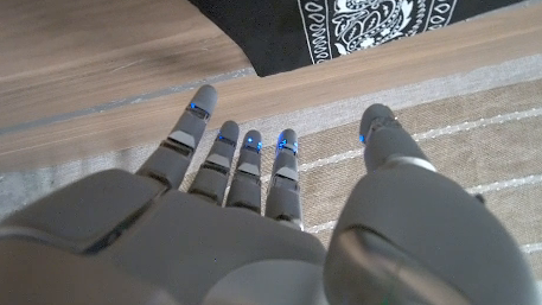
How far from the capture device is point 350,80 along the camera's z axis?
356 mm

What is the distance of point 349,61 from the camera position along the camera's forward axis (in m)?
0.277

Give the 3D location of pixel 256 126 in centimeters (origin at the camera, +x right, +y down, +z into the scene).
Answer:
(-2.7, -4.7, 50.8)

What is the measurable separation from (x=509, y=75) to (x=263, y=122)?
45.7 centimetres

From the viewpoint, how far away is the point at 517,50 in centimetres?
39.6

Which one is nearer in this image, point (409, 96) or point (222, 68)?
point (222, 68)

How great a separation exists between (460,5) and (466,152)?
37.4 centimetres

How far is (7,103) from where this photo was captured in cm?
21.0

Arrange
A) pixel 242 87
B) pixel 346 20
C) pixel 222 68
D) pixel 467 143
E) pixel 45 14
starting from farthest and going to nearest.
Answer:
pixel 467 143 > pixel 242 87 > pixel 222 68 > pixel 346 20 > pixel 45 14

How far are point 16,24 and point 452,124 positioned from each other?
56.9 centimetres

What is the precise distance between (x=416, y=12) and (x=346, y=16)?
5.3cm

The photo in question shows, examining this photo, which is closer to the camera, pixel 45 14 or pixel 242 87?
pixel 45 14

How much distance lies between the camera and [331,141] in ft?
1.618

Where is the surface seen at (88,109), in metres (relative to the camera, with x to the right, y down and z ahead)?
(-0.178, -0.039, 0.262)

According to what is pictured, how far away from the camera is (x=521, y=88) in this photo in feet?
1.515

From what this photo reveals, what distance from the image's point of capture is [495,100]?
0.466m

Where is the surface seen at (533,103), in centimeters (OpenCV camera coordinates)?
(47.3, -8.1, 45.9)

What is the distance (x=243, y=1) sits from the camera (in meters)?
0.136

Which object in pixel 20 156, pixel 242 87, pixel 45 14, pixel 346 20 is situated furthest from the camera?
pixel 20 156

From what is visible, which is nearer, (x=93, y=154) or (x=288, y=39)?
(x=288, y=39)

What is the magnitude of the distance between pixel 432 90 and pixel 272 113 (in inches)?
11.78

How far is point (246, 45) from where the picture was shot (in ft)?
0.595

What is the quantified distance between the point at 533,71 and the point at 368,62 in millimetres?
402
